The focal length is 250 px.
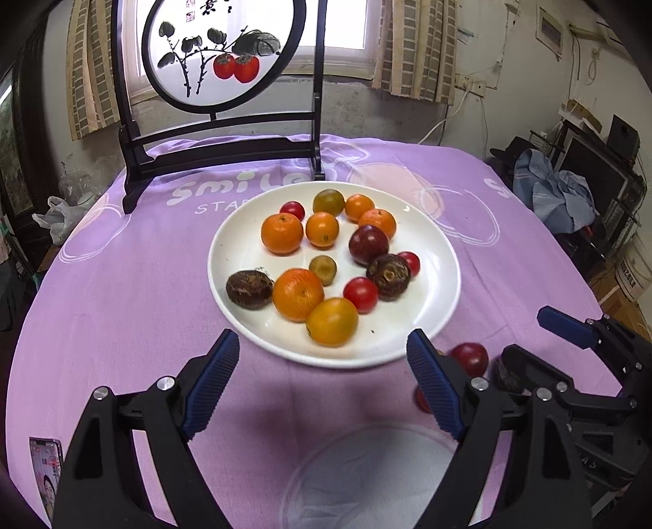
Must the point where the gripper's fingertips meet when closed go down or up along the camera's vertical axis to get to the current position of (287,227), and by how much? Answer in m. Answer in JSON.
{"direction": "up", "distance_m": 0.076}

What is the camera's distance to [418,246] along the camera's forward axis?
0.285 metres

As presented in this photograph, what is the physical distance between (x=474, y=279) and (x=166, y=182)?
532 mm

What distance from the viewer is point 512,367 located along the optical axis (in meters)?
0.111

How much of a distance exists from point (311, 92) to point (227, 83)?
68.5cm

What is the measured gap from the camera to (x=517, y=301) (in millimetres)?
239

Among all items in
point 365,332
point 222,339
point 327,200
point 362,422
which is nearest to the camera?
point 222,339

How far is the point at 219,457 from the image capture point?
0.444 feet

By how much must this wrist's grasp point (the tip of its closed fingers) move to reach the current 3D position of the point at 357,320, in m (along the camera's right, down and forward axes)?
(0.027, 0.006, 0.061)

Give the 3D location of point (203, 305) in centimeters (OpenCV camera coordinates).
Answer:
(-11.7, 3.7, 22.5)

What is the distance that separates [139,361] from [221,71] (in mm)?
391

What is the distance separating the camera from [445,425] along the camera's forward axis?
6.7 cm

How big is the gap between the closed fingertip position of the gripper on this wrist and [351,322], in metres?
0.060

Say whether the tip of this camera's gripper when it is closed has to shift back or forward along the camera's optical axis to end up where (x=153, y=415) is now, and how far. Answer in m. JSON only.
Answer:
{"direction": "back", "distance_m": 0.076}

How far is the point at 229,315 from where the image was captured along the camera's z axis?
0.180m

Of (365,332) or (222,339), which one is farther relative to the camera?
(365,332)

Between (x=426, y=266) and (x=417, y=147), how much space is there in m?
0.386

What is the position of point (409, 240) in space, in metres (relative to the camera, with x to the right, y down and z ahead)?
(0.107, -0.034, 0.294)

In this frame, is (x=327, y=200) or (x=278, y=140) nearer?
(x=327, y=200)

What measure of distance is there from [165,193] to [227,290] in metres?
0.294

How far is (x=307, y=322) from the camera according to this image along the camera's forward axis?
0.186 metres

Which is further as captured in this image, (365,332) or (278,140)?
(278,140)

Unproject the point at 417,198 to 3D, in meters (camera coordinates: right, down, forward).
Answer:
(0.147, -0.107, 0.357)

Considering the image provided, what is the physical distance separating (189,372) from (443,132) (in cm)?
123.1

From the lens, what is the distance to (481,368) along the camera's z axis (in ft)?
0.538

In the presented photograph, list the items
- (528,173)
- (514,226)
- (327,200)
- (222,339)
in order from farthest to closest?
(528,173)
(514,226)
(327,200)
(222,339)

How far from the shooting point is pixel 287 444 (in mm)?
149
